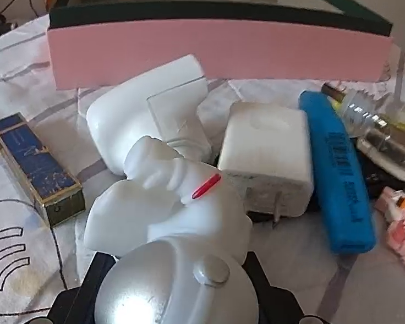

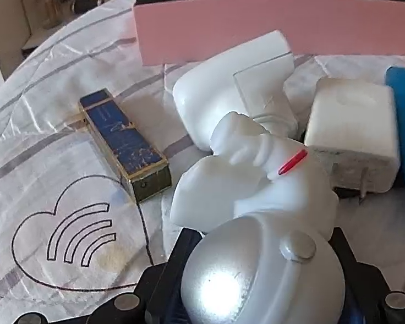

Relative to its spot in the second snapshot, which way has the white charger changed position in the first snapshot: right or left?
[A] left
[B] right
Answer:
[A]
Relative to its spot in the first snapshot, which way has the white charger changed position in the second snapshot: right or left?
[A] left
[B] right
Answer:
[B]
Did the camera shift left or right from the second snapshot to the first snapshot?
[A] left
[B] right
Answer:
[B]
